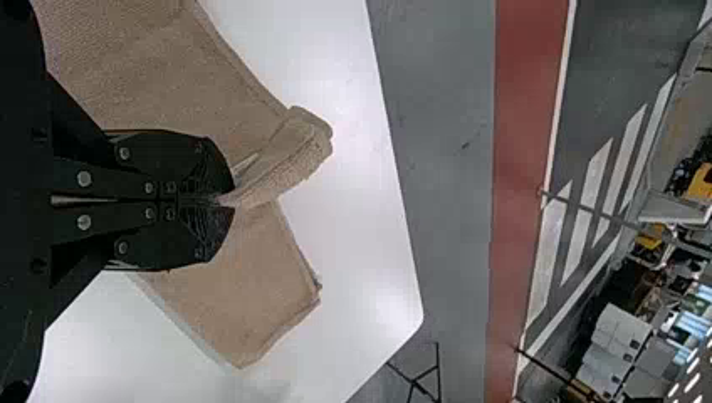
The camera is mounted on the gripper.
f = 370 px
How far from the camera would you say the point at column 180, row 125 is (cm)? 35.1cm
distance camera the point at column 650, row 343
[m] 7.220m
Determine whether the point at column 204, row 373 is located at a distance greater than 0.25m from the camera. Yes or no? Yes
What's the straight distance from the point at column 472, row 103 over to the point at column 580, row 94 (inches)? 63.6in
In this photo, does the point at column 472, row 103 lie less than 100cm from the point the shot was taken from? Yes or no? No
